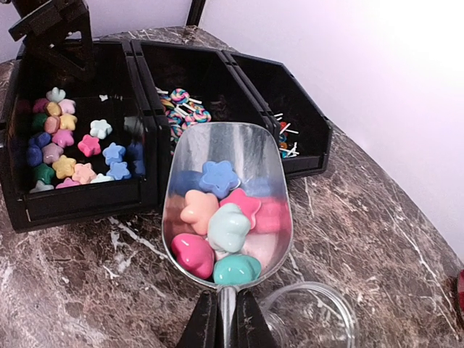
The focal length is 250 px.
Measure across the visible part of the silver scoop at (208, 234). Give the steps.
Physical size ~ 5.6 cm
Endpoints: (162, 234), (292, 234)
Size in the image = 292 - 162 = 130 px
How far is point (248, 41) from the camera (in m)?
0.619
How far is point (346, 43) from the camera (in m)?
0.451
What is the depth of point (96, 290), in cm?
18.9
